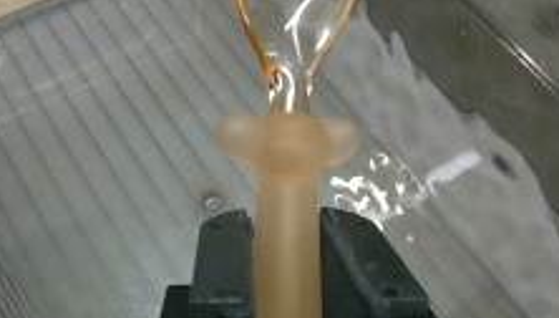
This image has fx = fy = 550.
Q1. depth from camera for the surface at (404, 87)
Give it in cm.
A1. 20.4 centimeters

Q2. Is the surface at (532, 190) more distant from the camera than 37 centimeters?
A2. no

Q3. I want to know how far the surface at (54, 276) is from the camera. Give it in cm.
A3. 18.0 centimeters

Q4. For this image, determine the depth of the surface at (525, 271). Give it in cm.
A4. 18.9 centimeters

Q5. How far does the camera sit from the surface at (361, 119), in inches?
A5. 9.0 inches

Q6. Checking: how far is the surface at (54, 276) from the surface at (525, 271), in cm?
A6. 16.1 centimeters

